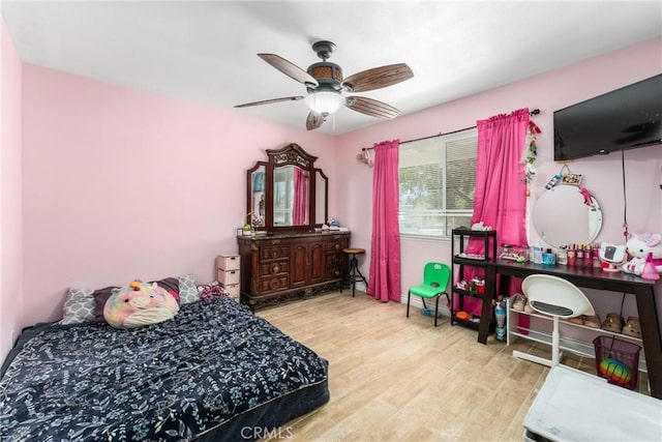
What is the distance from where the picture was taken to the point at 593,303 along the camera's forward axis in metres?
2.49

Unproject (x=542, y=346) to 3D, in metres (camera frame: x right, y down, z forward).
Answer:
(2.02, 1.20, 2.70)

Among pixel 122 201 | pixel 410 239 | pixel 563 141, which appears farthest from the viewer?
pixel 410 239

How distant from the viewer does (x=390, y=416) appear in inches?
71.3

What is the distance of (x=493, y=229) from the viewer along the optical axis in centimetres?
304

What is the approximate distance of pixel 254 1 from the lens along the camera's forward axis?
177cm

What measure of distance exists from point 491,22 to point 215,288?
11.8ft

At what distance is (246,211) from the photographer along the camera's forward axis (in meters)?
3.96

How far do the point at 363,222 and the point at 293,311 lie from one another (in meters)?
1.78

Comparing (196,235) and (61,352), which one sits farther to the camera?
(196,235)

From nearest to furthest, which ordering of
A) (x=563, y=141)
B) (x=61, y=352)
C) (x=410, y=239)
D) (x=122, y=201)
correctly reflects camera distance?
(x=61, y=352) < (x=563, y=141) < (x=122, y=201) < (x=410, y=239)

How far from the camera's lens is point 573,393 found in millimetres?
1091

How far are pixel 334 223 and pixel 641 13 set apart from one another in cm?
380

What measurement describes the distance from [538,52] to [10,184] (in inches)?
171

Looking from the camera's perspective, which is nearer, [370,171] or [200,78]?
[200,78]

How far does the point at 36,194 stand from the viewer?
261 centimetres

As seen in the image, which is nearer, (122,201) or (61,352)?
(61,352)

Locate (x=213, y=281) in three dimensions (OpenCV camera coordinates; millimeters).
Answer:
(-1538, 786, 3693)

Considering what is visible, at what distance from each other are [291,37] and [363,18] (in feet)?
1.82

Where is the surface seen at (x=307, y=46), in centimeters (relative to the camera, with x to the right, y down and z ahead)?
(-18, -137, 222)

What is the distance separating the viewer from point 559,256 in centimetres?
265

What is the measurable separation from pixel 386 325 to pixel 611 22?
125 inches

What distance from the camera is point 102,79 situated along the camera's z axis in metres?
2.84
